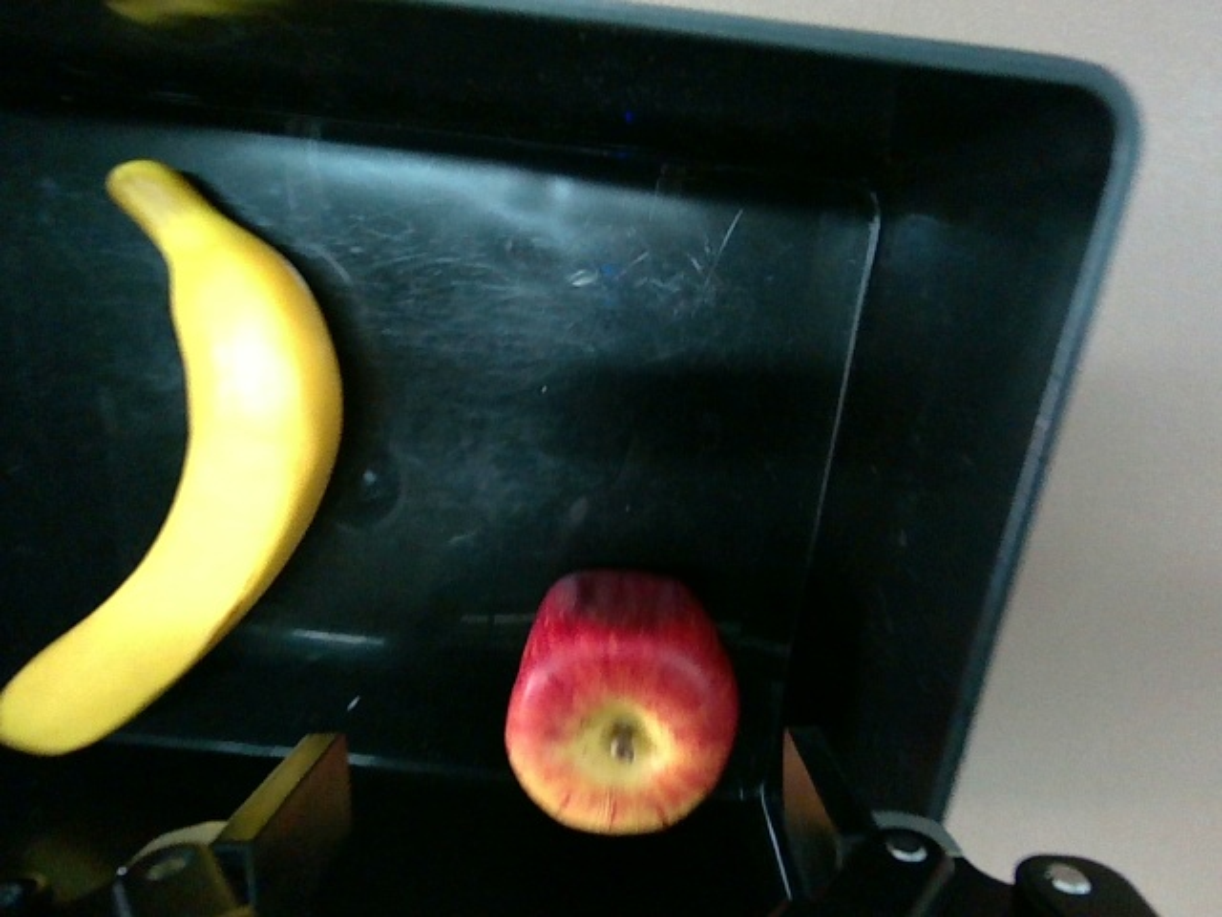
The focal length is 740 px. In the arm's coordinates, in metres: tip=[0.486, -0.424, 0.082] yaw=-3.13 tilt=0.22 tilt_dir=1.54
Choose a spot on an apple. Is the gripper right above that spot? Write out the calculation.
Apple: at (621, 725)
Spot straight below the gripper: (578, 667)
Error right in the picture ≈ 0.011 m
Error up in the picture ≈ -0.016 m
Picture right, in the arm's axes = (cos(yaw), sin(yaw)) = (cos(-3.13), sin(-3.13)) = (-1.000, -0.012)
Picture up, in the arm's axes = (-sin(yaw), cos(yaw)) = (0.012, -1.000)
Move = error right × picture right + error up × picture up = 0.011 × (-1.000, -0.012) + (-0.016) × (0.012, -1.000) = (-0.011, 0.016) m
Goal = tip + move = (0.486, -0.424) + (-0.011, 0.016) = (0.475, -0.408) m
Length of the move = √((-0.011)² + 0.016²) = 0.019 m
Lined up (within 0.02 m)? 0.019 < 0.02, so yes
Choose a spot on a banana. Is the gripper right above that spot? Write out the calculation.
Banana: at (264, 400)
Spot straight below the gripper: (578, 667)
Error right in the picture ≈ -0.084 m
Error up in the picture ≈ 0.067 m
Picture right, in the arm's axes = (cos(yaw), sin(yaw)) = (cos(-3.13), sin(-3.13)) = (-1.000, -0.012)
Picture up, in the arm's axes = (-sin(yaw), cos(yaw)) = (0.012, -1.000)
Move = error right × picture right + error up × picture up = -0.084 × (-1.000, -0.012) + 0.067 × (0.012, -1.000) = (0.085, -0.066) m
Goal = tip + move = (0.486, -0.424) + (0.085, -0.066) = (0.571, -0.490) m
Length of the move = √(0.085² + (-0.066)²) = 0.108 m
Lined up (within 0.02 m)? 0.108 ≥ 0.02, so no
